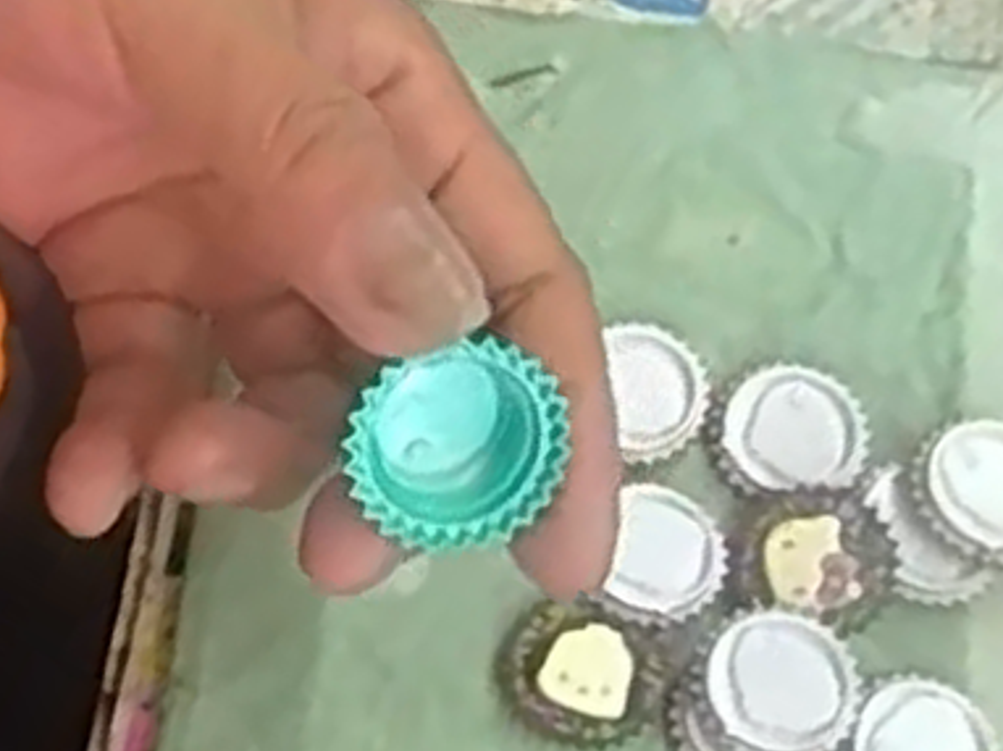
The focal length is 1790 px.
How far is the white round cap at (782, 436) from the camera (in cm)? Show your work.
Opposite edges: (714, 431), (868, 431)
True size: about 2.9 cm
Size in the image = 868 - 714 = 154 px
Depth = focal length * true size / size in the image = 1790 * 2.9 / 154 = 33.7 cm
